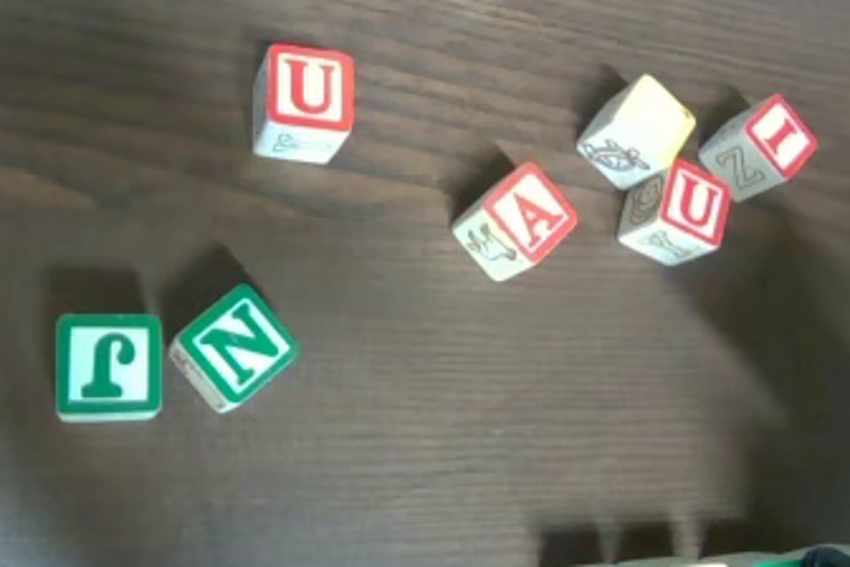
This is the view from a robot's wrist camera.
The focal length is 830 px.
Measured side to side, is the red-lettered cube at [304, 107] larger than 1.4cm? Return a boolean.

True

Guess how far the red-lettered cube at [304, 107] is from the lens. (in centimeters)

28.3cm

